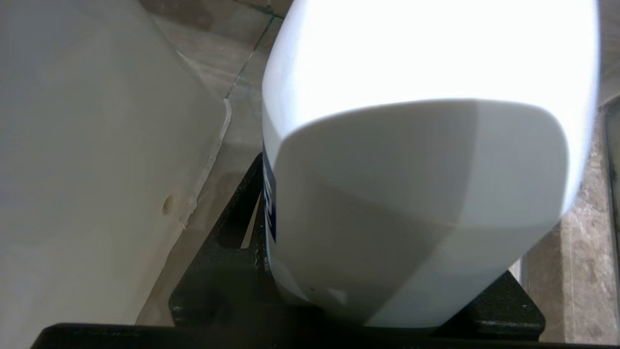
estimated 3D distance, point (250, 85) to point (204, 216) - 16.9 centimetres
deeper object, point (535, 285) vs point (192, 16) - point (192, 16)
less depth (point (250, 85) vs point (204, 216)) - point (204, 216)
